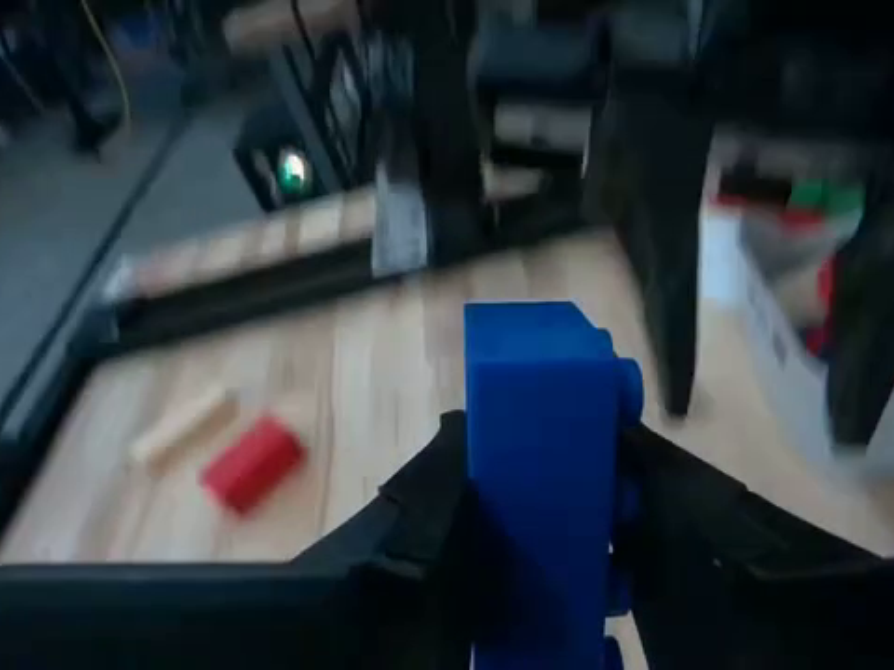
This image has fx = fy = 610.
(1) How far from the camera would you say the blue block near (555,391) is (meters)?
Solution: 0.077m
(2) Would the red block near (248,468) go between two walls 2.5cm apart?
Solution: no
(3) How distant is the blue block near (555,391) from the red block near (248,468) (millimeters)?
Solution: 345mm
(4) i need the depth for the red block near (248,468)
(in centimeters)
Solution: 37.6cm
